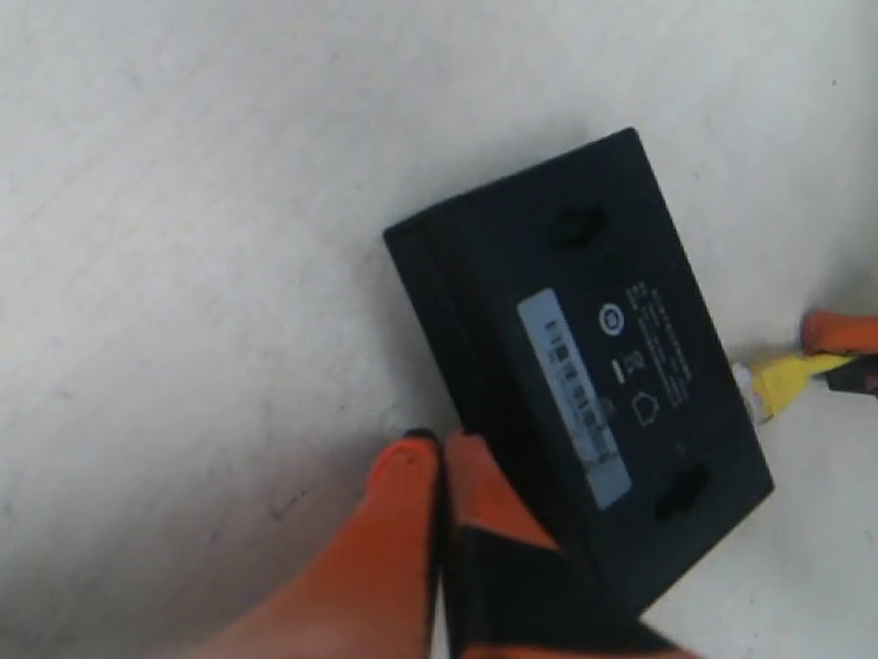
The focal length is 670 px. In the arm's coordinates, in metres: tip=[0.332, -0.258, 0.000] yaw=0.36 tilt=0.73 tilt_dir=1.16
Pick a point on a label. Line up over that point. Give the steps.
Label: pixel (572, 398)
Spot straight below the gripper: (426, 475)
Offset right in the image ≈ 0.013 m
Offset up in the image ≈ 0.014 m
Image right, in the arm's axes = (cos(yaw), sin(yaw)) = (cos(0.36), sin(0.36)) = (0.936, 0.352)
Image up, in the arm's axes = (-sin(yaw), cos(yaw)) = (-0.352, 0.936)
Move = offset right × image right + offset up × image up = 0.013 × (0.936, 0.352) + 0.014 × (-0.352, 0.936) = (0.007, 0.018) m
Target = tip + move = (0.332, -0.258) + (0.007, 0.018) = (0.339, -0.240) m
Distance to move = √(0.007² + 0.018²) = 0.019 m
Lined up before moving (within 0.02 m)? 0.019 < 0.02, so yes
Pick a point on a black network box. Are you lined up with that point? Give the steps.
Black network box: pixel (645, 247)
Spot straight below the gripper: (426, 475)
Offset right in the image ≈ 0.032 m
Offset up in the image ≈ 0.042 m
Image right, in the arm's axes = (cos(yaw), sin(yaw)) = (cos(0.36), sin(0.36)) = (0.936, 0.352)
Image up, in the arm's axes = (-sin(yaw), cos(yaw)) = (-0.352, 0.936)
Move = offset right × image right + offset up × image up = 0.032 × (0.936, 0.352) + 0.042 × (-0.352, 0.936) = (0.015, 0.051) m
Target = tip + move = (0.332, -0.258) + (0.015, 0.051) = (0.347, -0.207) m
Distance to move = √(0.015² + 0.051²) = 0.053 m
Lined up (within 0.02 m)? 0.053 ≥ 0.02, so no
